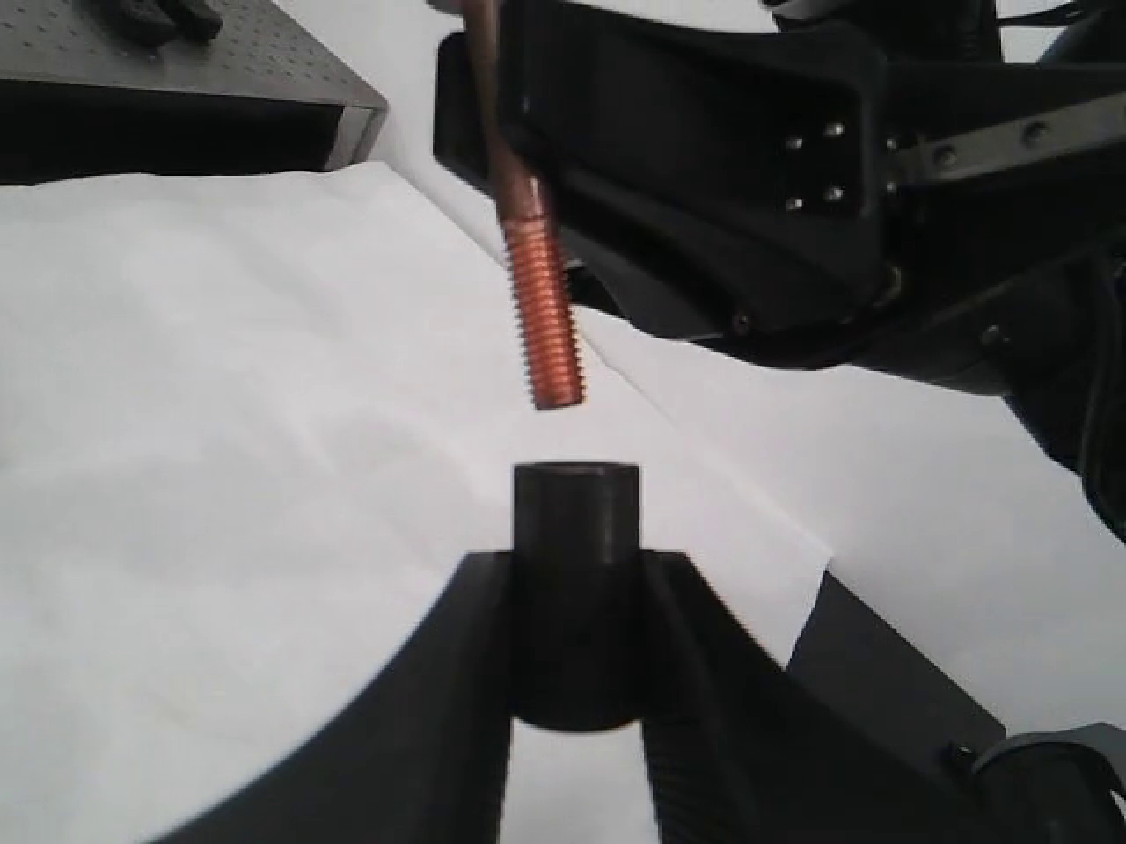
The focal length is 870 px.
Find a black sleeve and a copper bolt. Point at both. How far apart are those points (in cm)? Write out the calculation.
Black sleeve: at (576, 528), depth ≈ 10.6 cm
Copper bolt: at (532, 291), depth ≈ 12.1 cm
Difference in the image plane ≈ 3.1 cm
Depth difference = 12.1 - 10.6 = 1.5 cm
Distance = √(difference in the image plane² + depth difference²) = √(3.1² + 1.5²) = 3.4 cm
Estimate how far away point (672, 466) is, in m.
0.715
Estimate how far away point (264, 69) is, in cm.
73.0
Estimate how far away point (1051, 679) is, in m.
0.673
